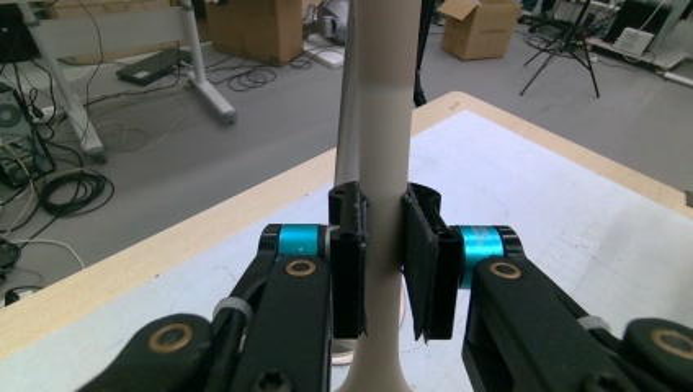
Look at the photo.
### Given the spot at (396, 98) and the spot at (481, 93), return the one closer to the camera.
spot at (396, 98)

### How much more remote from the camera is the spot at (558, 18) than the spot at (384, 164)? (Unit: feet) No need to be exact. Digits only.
11

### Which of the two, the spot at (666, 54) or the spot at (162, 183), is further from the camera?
spot at (666, 54)

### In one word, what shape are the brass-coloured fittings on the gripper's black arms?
Round

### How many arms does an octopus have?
An octopus has eight arms.

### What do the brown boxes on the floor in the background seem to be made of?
They seem to be made of cardboard.

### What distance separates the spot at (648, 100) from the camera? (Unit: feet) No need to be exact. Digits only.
8

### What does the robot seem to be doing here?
Gripping a pale upright post

